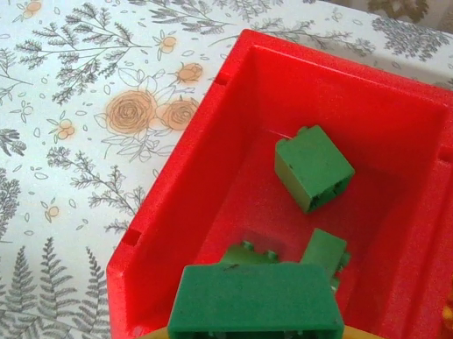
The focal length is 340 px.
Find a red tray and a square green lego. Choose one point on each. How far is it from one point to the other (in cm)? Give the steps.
Red tray: at (216, 196), depth ≈ 21.5 cm
Square green lego: at (312, 168), depth ≈ 20.1 cm
Offset across the image ≈ 5.9 cm
Depth offset = 21.5 - 20.1 = 1.4 cm
Total distance = √(offset across the image² + depth offset²) = √(5.9² + 1.4²) = 6.1 cm
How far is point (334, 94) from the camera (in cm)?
18.5
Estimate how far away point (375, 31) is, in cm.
27.3
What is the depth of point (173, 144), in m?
0.25
